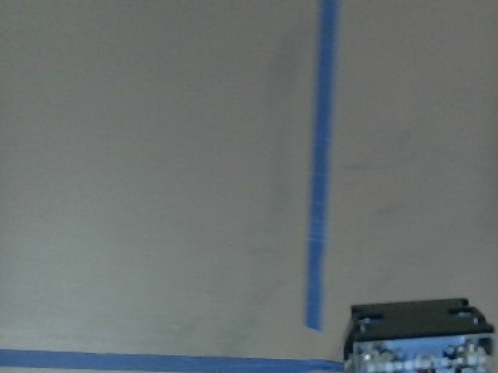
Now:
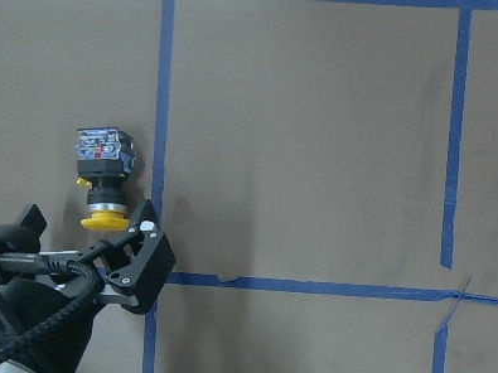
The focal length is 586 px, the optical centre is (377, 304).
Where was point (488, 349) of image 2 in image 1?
out of view
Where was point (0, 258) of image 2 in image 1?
moved
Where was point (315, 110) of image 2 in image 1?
[105, 94]
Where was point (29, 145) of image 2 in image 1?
out of view
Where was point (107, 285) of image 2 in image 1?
moved
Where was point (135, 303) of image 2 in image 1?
moved
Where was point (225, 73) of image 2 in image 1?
out of view
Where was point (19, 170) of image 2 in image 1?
out of view
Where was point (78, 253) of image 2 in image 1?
moved
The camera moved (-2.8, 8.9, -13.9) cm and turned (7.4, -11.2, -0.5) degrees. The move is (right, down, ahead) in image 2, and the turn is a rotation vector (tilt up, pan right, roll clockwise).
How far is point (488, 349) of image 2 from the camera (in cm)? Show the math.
Match in image 1: out of view, so can't triangulate
Depth by eye ≈ 48.6 cm
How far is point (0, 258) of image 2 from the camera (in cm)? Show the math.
Match in image 1: it moved, so can't triangulate
Depth by eye ≈ 36.5 cm
